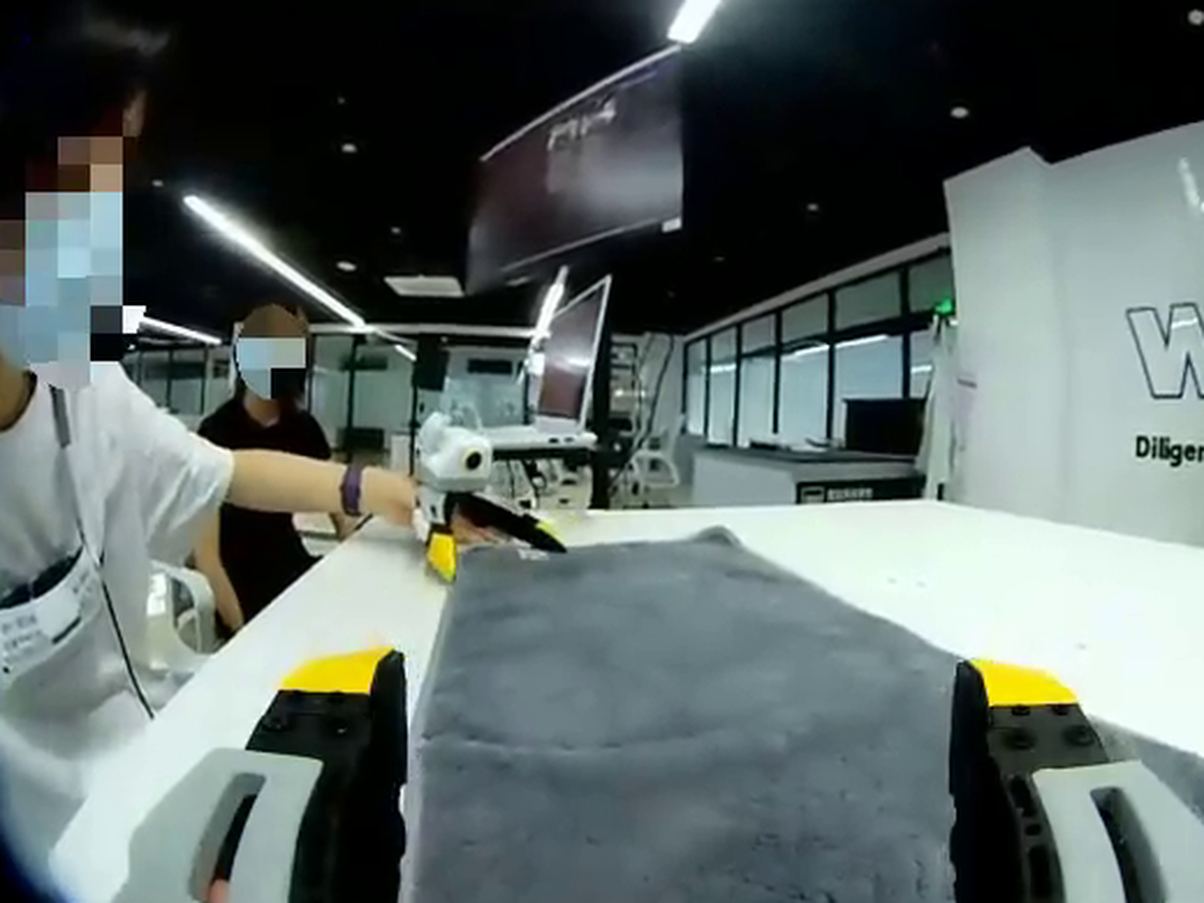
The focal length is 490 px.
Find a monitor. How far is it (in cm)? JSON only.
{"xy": [577, 332], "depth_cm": 82.0}
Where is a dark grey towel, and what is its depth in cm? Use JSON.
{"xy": [679, 767], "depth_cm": 18.2}
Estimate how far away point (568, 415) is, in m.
0.78
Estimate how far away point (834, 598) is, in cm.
41.1
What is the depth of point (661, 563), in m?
0.52
